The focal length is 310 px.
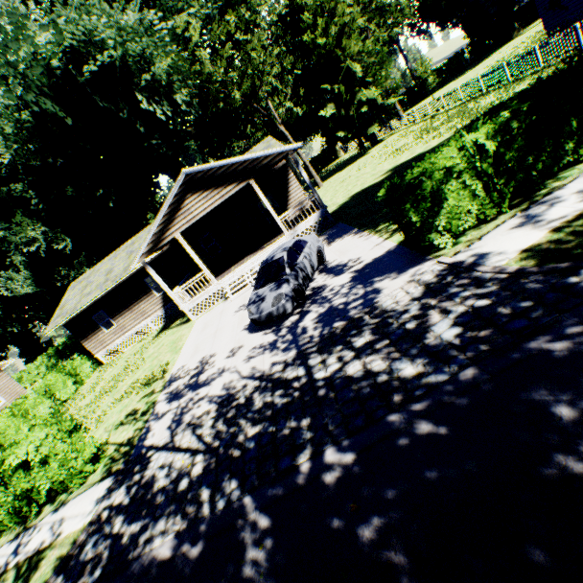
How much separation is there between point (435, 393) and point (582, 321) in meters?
2.13

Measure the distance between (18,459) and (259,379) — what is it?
22.5 ft

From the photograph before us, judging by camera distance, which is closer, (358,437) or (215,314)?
(358,437)

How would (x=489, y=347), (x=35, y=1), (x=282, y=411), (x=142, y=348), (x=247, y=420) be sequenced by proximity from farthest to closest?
(x=35, y=1)
(x=142, y=348)
(x=247, y=420)
(x=282, y=411)
(x=489, y=347)

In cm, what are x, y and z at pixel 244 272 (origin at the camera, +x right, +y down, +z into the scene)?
(-260, -104, 1702)

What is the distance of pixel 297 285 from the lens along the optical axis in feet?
35.1

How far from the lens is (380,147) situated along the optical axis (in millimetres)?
34838

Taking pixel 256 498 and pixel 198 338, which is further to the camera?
pixel 198 338

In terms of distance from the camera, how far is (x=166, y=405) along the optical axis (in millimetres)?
10238

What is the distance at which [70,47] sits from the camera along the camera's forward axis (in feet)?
76.7

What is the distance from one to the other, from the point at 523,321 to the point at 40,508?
13.7m

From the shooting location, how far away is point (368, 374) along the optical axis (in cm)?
570

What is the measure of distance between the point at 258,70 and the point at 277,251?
27387 millimetres

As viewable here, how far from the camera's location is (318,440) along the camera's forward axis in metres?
5.12

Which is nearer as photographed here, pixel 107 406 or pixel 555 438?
pixel 555 438

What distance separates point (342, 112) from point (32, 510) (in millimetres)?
39924

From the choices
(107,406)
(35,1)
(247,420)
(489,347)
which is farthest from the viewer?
(35,1)

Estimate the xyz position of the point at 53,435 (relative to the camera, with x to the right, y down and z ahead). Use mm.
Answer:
(-6844, 4142, 8646)

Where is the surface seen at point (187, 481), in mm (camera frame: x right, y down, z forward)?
(-2123, 3875, 6181)

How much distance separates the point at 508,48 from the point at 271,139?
39.0 m

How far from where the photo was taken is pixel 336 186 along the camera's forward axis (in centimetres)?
2976

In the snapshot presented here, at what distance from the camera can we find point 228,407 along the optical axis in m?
7.74

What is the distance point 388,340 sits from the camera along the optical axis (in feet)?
20.1
